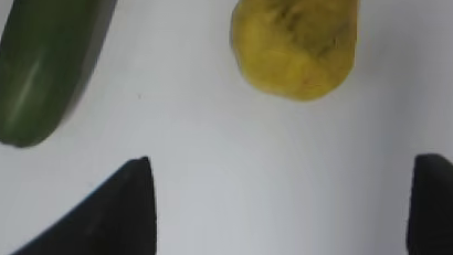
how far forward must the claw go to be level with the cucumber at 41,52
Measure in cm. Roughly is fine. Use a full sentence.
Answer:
In the pointing direction, the distance still to close between the jaws and the cucumber at 41,52 is 15cm.
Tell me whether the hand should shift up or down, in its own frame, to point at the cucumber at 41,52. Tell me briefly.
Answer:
Go down.
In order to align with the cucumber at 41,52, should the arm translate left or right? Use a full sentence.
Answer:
To bring the tool in line with the cucumber at 41,52, nudge it left.
